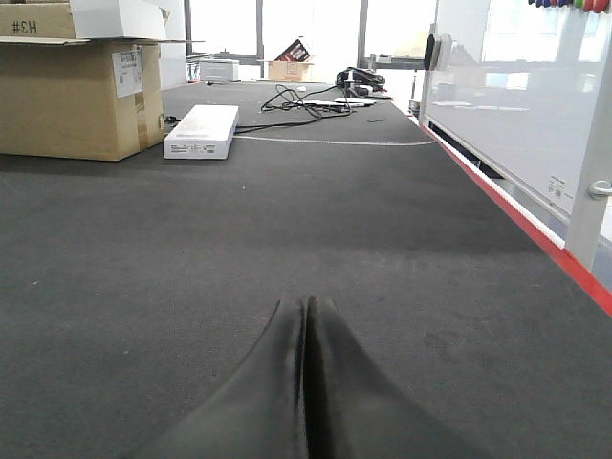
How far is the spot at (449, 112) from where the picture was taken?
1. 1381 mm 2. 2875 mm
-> 1. 1381 mm
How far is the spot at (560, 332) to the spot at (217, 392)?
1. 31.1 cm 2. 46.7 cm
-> 2. 46.7 cm
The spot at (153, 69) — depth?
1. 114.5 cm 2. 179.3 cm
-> 1. 114.5 cm
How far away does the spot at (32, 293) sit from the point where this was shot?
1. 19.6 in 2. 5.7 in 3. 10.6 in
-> 1. 19.6 in
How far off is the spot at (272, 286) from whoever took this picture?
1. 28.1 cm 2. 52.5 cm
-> 2. 52.5 cm
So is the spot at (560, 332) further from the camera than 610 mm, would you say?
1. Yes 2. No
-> 2. No
